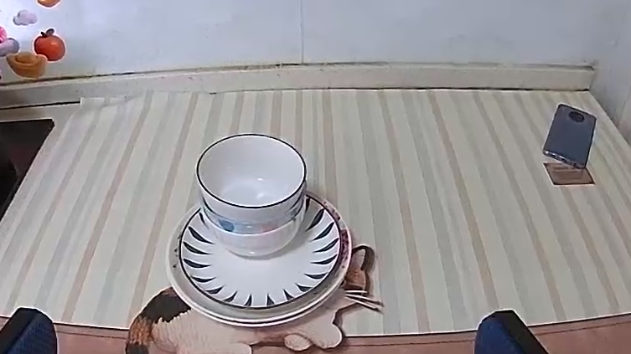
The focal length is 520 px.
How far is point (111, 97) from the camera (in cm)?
90.5
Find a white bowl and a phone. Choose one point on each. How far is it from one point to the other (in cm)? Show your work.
White bowl: pixel (250, 177), depth ~ 57.0 cm
Phone: pixel (571, 129), depth ~ 75.1 cm
Difference across the image ~ 52.7 cm
Depth difference = 75.1 - 57.0 = 18.1 cm
Distance = sqrt(difference across the image**2 + depth difference**2) = sqrt(52.7**2 + 18.1**2) = 55.7 cm
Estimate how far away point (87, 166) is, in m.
0.76
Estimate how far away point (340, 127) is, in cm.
79.5
